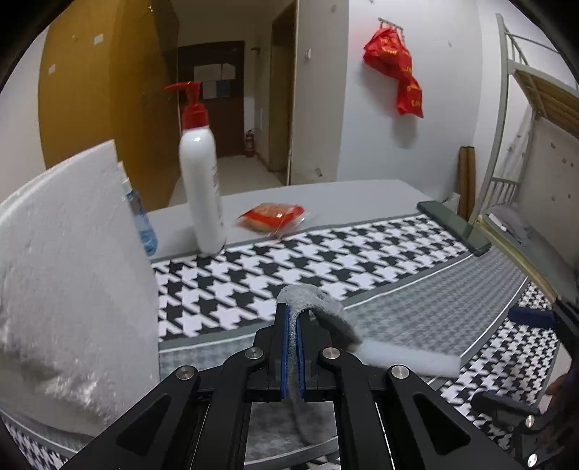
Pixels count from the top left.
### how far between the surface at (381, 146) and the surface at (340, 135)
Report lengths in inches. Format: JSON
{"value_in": 12.5}

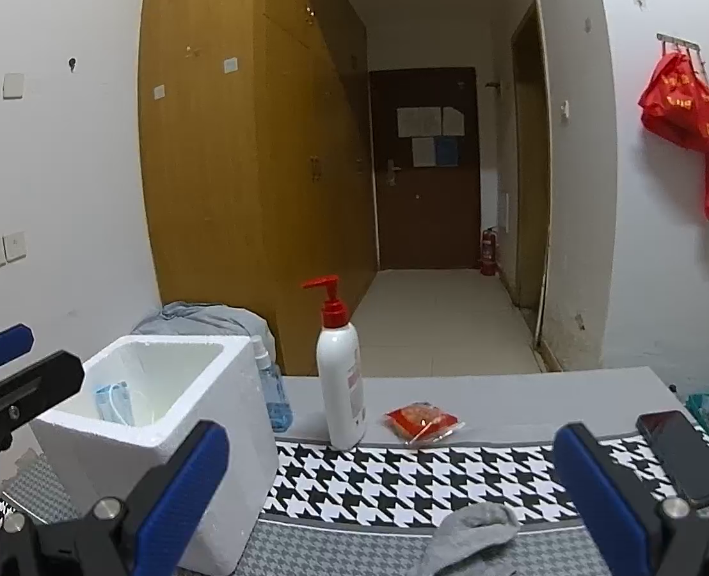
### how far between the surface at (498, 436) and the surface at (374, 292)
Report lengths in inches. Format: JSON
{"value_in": 118.3}

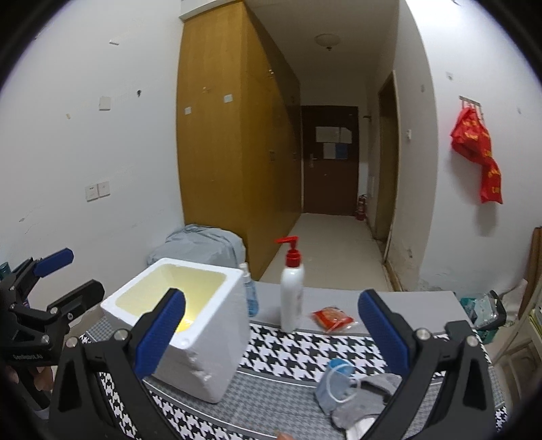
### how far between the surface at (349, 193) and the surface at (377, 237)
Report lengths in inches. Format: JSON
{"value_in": 48.8}

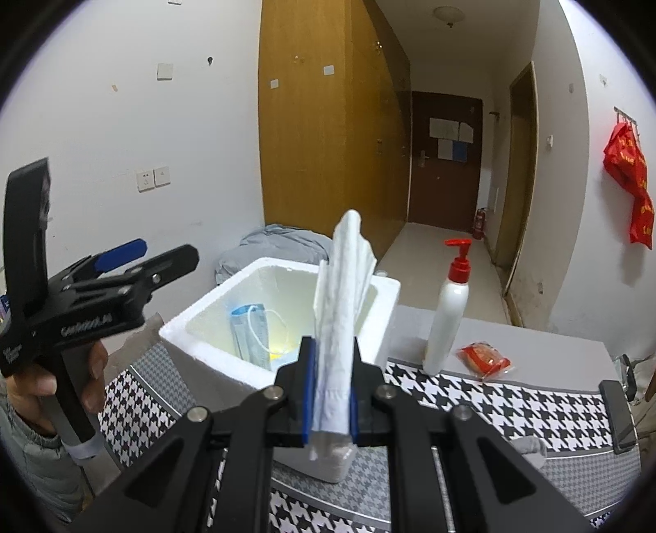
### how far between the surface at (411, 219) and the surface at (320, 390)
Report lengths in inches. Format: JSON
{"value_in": 154.5}

